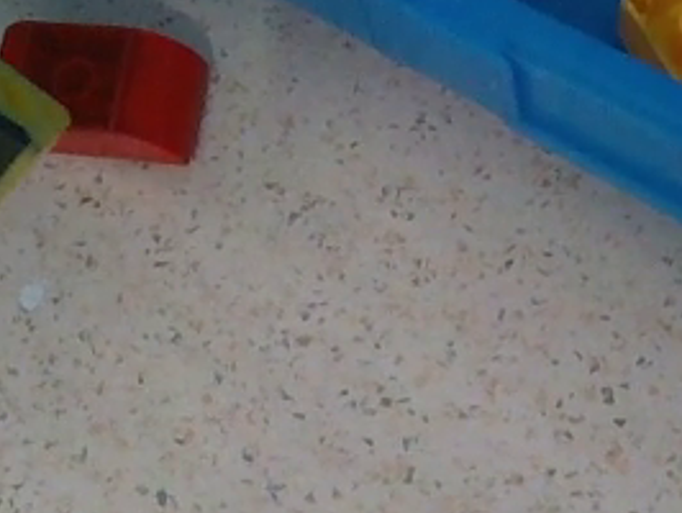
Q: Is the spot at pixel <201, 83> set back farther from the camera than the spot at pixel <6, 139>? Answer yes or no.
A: Yes.
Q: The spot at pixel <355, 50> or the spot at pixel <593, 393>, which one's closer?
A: The spot at pixel <593, 393>.
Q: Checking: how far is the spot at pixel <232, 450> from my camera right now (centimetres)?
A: 27.4 cm.
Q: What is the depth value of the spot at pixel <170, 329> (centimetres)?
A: 28.8 cm.
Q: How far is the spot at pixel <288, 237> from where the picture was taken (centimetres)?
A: 28.9 cm.
